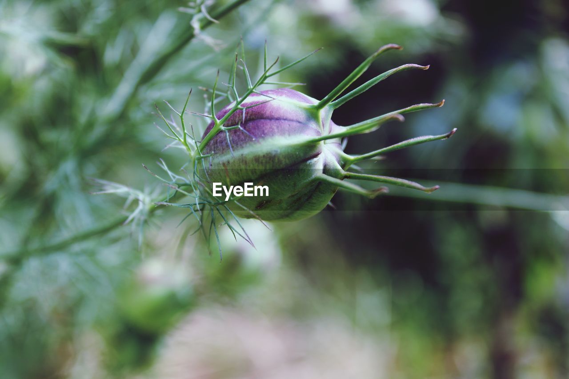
### Report the longest visible dimension of the purple seed pod located at (294, 149). Give it in inches.
About 1.8in.

### What's the purple seed pod located at (294, 149)'s width in inches?
About 1.1in.

### Can you tell how far the purple seed pod located at (294, 149) is from the camera in inches?
About 4.2in.

